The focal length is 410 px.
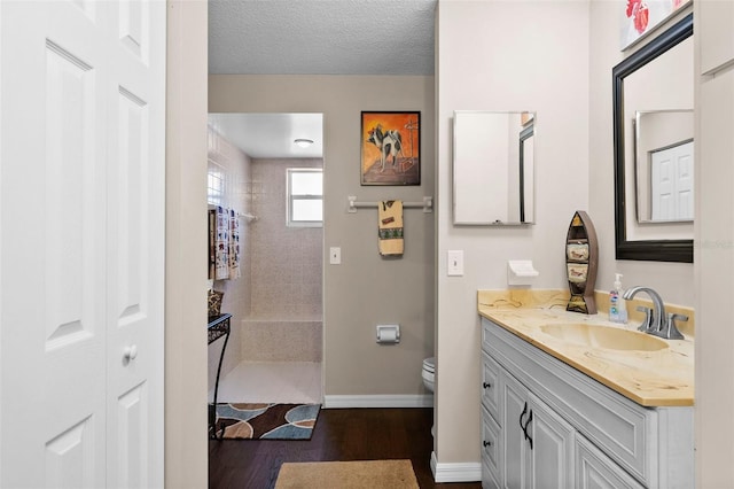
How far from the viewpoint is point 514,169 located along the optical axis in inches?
83.6

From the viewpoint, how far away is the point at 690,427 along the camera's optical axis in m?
0.89

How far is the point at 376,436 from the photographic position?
2633mm

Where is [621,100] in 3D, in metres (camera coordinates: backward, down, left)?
(-1.85, -0.64, -1.13)

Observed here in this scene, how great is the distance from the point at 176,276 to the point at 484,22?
75.0 inches

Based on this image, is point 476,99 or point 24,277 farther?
point 476,99

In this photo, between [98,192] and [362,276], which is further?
[362,276]

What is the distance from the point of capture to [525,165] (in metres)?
2.12

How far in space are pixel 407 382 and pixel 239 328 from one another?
2.06 m

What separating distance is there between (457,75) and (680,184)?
111 cm

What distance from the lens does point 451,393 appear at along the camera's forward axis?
214 cm

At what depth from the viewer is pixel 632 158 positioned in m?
1.78

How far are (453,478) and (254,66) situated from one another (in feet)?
9.45

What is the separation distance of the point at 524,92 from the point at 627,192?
72cm

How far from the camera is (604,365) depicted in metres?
1.11

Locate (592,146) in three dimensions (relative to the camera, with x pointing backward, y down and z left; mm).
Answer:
(-2084, -493, -1132)

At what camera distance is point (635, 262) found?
1767 millimetres

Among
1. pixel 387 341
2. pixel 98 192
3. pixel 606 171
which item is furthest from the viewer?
pixel 387 341

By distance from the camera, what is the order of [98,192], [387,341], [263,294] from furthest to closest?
1. [263,294]
2. [387,341]
3. [98,192]

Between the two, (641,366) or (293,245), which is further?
(293,245)

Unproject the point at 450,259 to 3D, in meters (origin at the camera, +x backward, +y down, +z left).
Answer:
(-2.12, 0.08, -0.43)

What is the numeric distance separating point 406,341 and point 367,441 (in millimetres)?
811

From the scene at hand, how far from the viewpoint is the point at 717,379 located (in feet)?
1.64
